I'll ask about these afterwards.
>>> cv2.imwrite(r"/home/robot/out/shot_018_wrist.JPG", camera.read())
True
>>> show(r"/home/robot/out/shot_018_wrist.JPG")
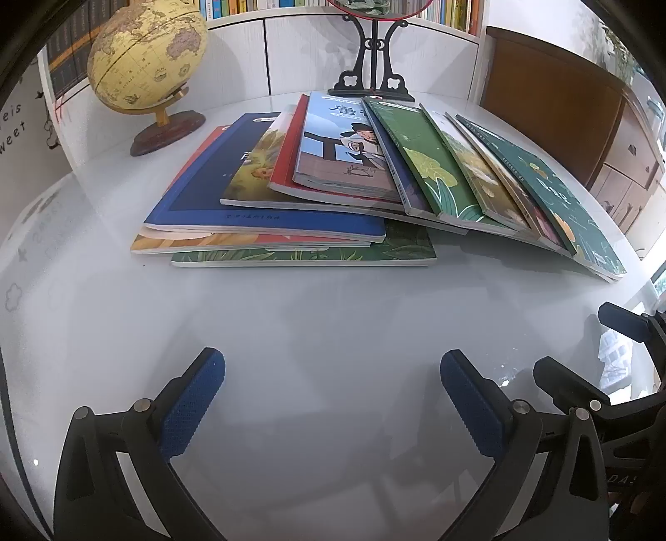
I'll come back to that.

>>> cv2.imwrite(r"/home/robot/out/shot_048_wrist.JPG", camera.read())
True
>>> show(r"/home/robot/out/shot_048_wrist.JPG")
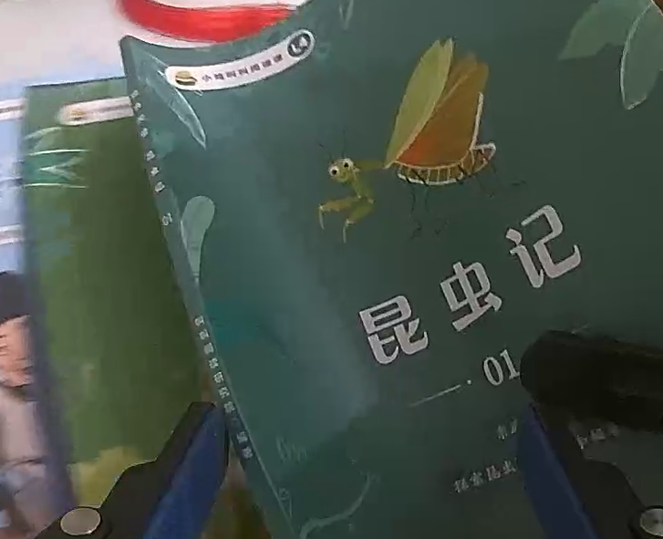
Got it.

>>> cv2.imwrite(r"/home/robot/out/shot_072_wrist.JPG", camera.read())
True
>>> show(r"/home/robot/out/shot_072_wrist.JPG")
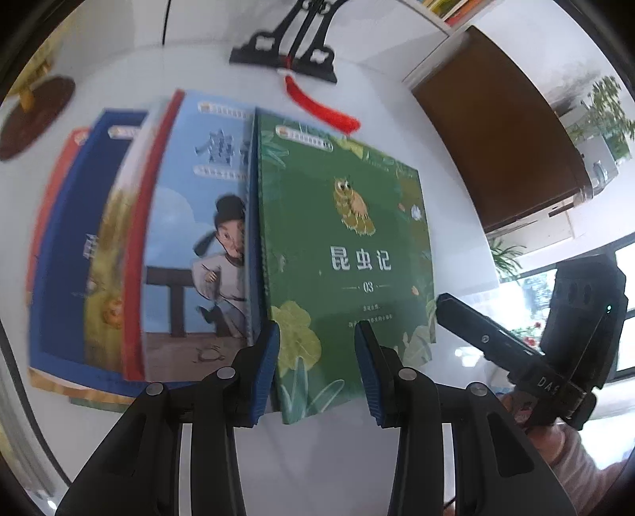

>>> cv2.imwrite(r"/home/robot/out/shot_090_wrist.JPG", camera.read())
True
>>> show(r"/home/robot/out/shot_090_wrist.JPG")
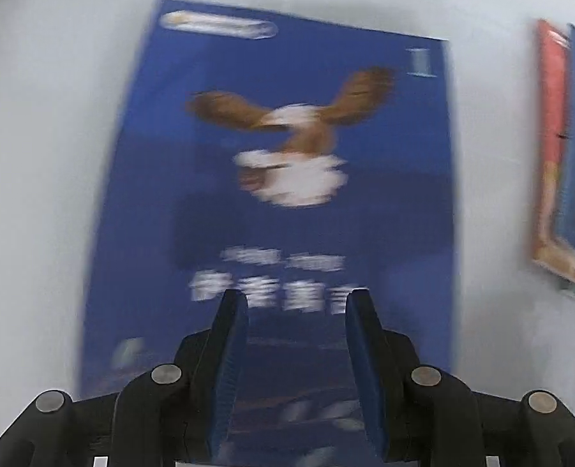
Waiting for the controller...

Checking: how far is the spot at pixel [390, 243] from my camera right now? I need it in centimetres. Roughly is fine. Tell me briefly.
Roughly 17 cm.
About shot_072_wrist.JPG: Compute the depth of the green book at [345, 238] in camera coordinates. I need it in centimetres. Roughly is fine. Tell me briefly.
Approximately 19 cm.
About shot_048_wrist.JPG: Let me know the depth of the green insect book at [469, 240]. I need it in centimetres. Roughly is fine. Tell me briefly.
15 cm, roughly.
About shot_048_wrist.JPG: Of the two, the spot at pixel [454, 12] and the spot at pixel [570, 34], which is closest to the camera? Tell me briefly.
The spot at pixel [570, 34], it seems.
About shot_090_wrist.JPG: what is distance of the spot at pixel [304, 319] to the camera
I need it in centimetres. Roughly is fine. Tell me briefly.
16 cm.
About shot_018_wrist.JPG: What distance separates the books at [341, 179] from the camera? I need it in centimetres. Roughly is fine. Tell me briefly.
Maybe 14 cm.
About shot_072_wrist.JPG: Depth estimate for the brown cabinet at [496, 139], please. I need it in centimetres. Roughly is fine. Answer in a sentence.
It's about 31 cm away.
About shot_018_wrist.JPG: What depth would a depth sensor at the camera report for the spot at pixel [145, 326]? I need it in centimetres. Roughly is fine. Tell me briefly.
12 cm, roughly.
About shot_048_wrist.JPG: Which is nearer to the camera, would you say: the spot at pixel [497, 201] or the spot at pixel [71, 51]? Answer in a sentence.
That's the spot at pixel [497, 201].
